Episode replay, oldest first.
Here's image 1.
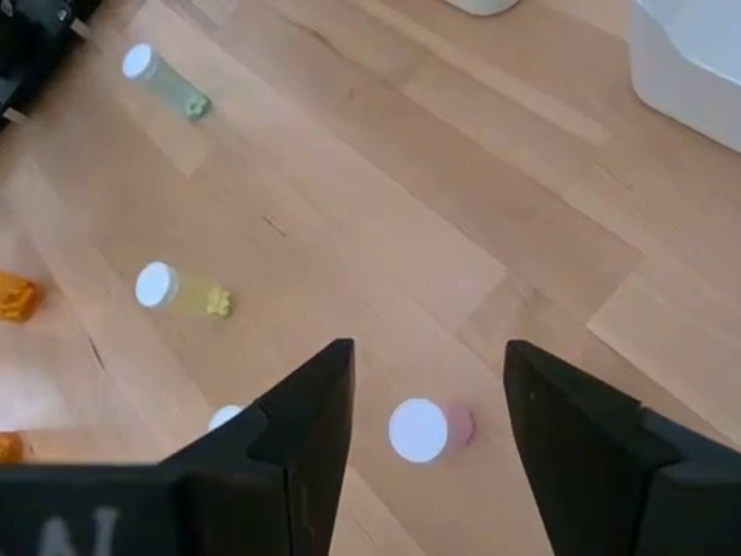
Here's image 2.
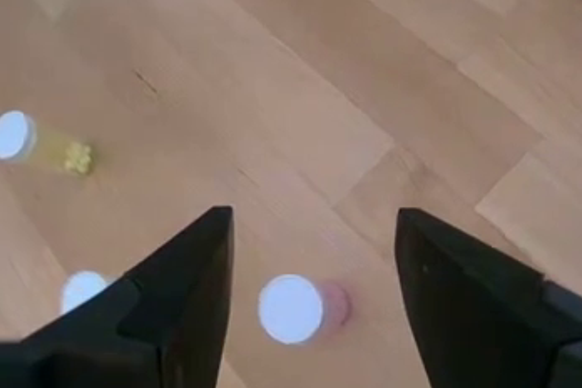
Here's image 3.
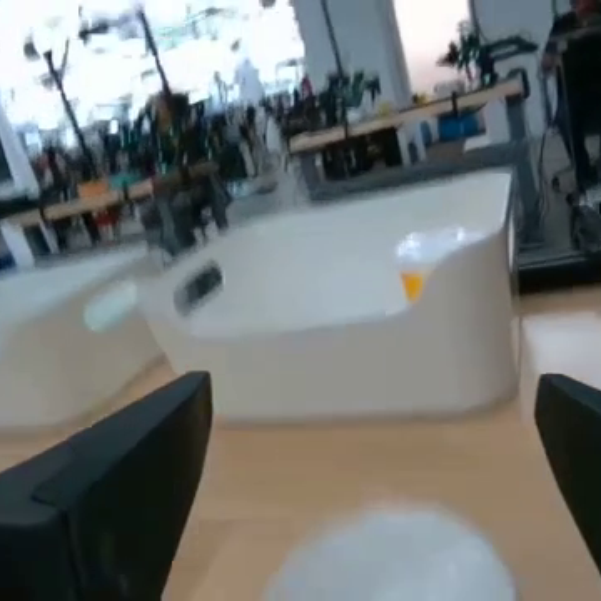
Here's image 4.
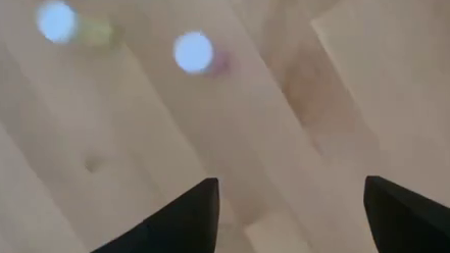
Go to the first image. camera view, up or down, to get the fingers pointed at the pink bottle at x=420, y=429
down
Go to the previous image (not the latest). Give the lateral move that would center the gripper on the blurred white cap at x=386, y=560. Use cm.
1.0 to the right
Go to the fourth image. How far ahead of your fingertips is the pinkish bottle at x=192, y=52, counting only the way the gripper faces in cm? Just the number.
12.8
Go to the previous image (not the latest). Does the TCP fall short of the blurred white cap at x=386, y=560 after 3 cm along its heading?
Yes.
